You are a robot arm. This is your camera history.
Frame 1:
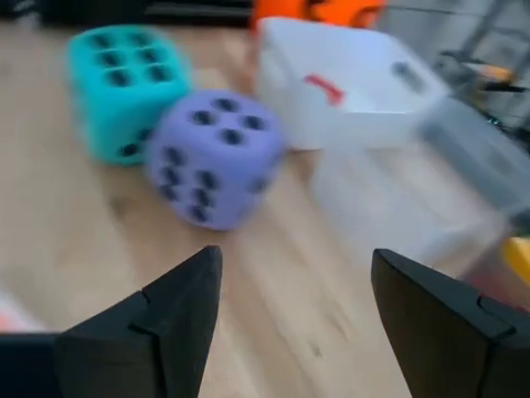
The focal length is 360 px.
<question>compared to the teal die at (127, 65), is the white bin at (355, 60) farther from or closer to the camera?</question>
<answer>farther</answer>
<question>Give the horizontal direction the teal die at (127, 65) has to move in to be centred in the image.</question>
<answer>right</answer>
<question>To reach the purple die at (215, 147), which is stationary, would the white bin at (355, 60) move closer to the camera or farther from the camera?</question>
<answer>closer</answer>
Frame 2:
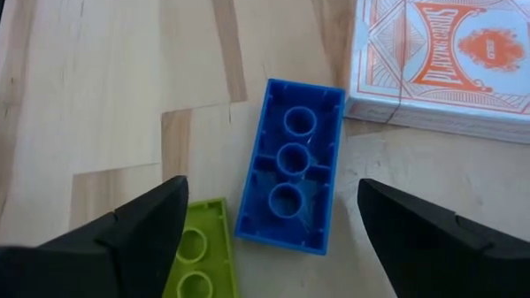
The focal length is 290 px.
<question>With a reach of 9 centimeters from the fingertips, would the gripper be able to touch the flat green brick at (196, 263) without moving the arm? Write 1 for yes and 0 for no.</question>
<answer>1</answer>
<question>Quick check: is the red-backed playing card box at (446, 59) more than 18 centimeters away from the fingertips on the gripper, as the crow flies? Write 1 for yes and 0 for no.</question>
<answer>0</answer>
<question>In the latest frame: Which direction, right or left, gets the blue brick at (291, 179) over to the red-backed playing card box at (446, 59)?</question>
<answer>right</answer>
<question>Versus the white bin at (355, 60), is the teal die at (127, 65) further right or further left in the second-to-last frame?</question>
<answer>left</answer>
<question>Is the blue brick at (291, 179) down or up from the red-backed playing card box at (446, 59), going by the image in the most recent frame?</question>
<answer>down</answer>
